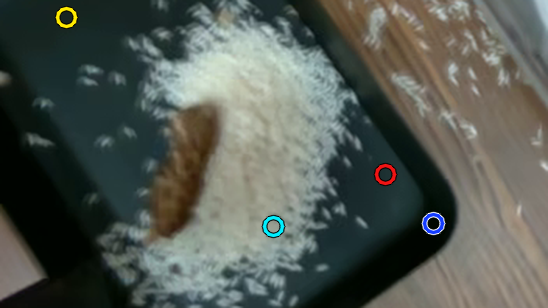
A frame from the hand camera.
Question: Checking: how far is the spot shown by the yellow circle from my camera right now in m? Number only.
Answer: 0.306

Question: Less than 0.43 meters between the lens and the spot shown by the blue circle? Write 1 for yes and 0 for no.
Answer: 1

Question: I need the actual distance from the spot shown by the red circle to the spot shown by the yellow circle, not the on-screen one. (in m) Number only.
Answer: 0.204

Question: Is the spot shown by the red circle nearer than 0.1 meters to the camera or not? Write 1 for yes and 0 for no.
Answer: 0

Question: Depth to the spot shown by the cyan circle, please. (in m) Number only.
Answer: 0.291

